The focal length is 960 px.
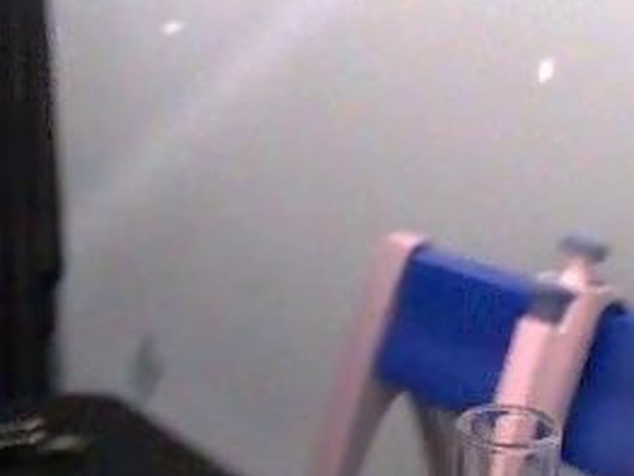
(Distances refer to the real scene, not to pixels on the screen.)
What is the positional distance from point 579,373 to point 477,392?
0.205ft

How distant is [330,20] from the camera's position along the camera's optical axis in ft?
2.268

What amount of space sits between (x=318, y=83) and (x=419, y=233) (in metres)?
0.151

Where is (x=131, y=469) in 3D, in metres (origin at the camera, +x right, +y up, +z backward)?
(-0.157, -0.201, -0.839)

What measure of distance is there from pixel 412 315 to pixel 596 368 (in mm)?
113

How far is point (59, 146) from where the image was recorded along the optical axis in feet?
3.613

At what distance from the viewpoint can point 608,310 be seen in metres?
0.370

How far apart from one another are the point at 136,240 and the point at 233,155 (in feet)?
0.666

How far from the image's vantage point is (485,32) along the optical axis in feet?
1.856

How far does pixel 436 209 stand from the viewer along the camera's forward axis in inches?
24.08

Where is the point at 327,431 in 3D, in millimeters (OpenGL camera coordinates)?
(6, -97, -477)

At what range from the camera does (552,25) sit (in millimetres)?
523

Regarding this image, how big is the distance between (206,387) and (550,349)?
55.7 cm

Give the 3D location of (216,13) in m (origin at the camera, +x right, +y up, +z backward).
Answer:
(-0.079, 0.184, -0.814)

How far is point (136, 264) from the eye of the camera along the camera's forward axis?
0.971 m

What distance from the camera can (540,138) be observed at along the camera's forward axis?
1.757 feet

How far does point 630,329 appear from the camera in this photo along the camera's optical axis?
0.359 m

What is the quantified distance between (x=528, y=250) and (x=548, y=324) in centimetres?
19.7
